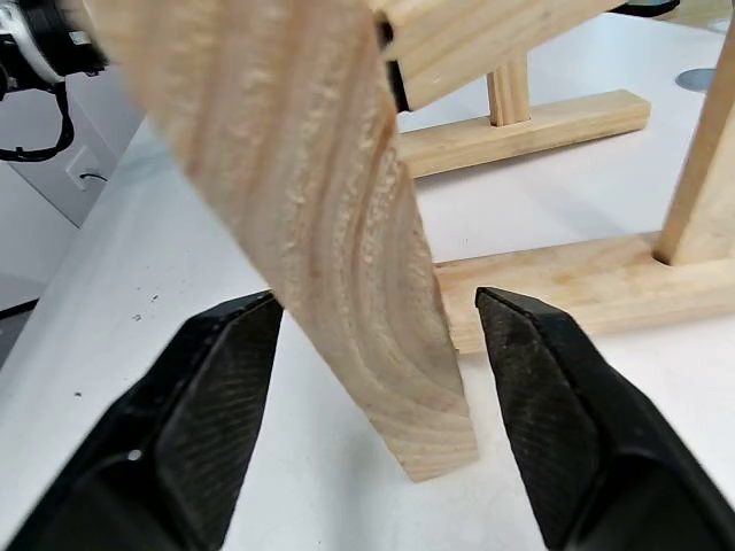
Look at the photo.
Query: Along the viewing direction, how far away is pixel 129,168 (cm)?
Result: 39.8cm
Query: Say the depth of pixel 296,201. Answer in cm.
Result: 6.1cm
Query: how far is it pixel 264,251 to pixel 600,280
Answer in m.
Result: 0.149m
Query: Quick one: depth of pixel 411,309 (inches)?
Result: 3.3in
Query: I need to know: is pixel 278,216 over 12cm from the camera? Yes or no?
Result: no
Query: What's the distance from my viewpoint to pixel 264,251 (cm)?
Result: 6.1cm
